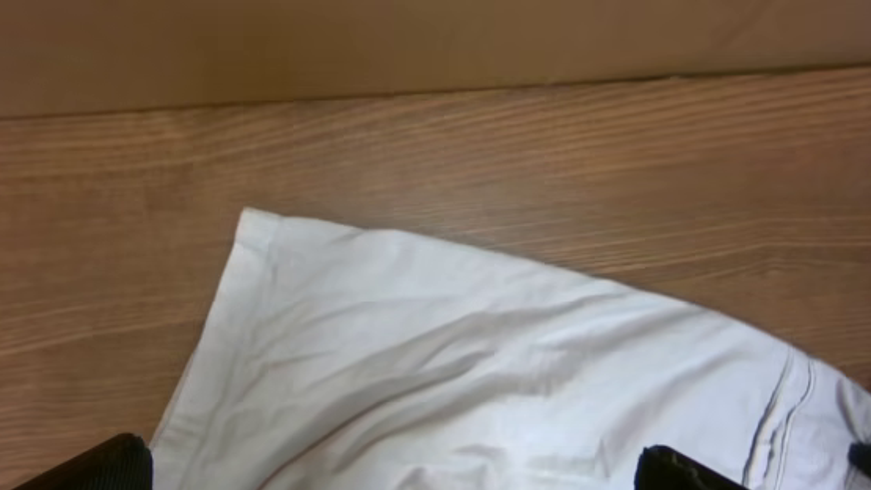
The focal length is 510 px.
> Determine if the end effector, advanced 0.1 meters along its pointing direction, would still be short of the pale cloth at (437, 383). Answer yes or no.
Yes
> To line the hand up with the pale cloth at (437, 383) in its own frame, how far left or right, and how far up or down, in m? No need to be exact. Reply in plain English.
Move the gripper 0.03 meters to the right and 0.16 meters down.
